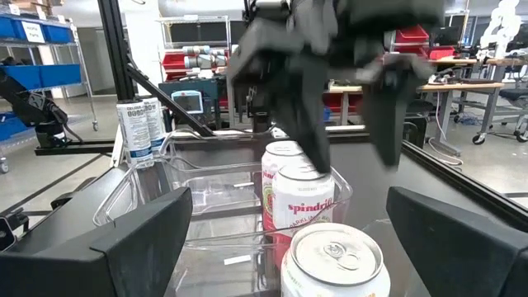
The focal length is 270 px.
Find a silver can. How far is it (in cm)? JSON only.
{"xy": [332, 261], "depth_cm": 16.0}
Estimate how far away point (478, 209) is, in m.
0.428
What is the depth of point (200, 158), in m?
0.670
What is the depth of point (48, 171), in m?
2.430
